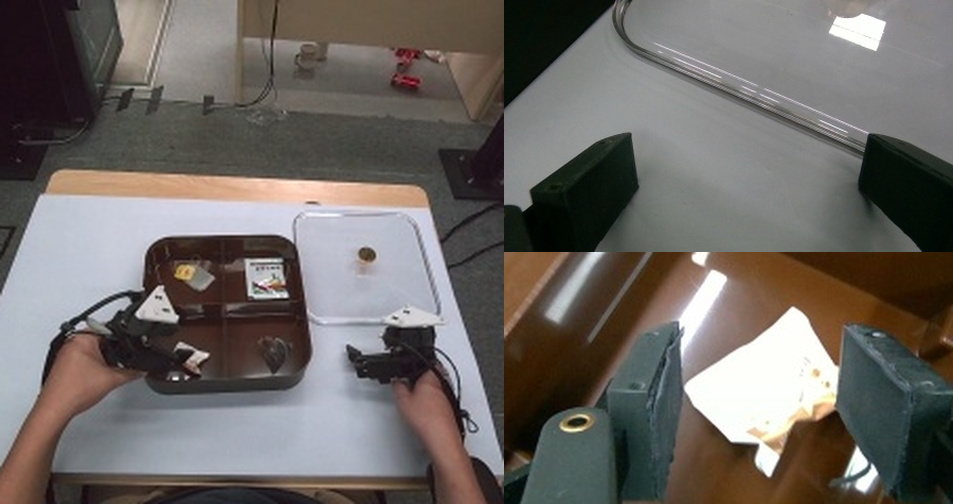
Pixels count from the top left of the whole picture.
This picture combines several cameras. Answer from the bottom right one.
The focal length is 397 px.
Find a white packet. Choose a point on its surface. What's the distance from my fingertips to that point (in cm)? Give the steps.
Where the fingertips would meet: at (762, 355), depth ≈ 11.2 cm
White packet: at (766, 387), depth ≈ 13.7 cm
Forward = object depth − fingertip depth = 13.7 − 11.2 = 2.5 cm
Right of the fingertips ≈ 0.4 cm
Down from the fingertips ≈ 1.3 cm
Distance = √(forward² + right² + down²) = √(2.5² + 0.4² + 1.3²) = 2.8 cm
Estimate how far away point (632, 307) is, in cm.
15.8
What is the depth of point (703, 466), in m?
0.142
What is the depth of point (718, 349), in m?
0.156
